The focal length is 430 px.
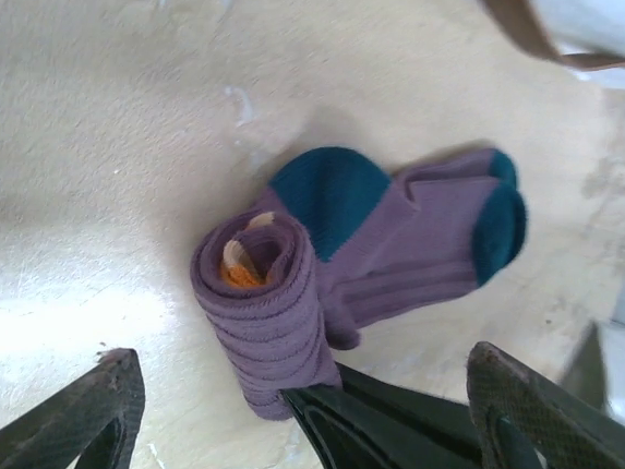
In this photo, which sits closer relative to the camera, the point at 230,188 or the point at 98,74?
the point at 98,74

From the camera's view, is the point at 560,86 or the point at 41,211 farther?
the point at 560,86

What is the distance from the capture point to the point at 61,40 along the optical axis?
111 millimetres

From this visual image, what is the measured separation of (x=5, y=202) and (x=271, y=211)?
8.3 centimetres

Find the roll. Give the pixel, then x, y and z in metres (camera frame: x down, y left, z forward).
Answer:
(264, 311), at (0.023, 0.015, 0.130)

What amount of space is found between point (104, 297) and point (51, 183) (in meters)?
0.041

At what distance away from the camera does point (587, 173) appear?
366 millimetres

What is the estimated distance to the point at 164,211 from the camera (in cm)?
14.3

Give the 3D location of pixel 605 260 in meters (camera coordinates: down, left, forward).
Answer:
(0.028, -0.319, 0.469)

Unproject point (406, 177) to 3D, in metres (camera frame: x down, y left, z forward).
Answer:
(-0.029, -0.047, 0.214)

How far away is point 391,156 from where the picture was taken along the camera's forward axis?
20.6cm

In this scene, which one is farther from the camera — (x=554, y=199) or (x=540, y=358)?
(x=540, y=358)

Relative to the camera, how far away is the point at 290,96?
0.529 ft

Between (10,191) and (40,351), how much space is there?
0.172ft

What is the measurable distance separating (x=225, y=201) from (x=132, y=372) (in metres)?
0.081

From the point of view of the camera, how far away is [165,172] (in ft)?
0.458

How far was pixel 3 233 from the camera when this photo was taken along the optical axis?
11.6cm

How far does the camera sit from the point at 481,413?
0.295ft
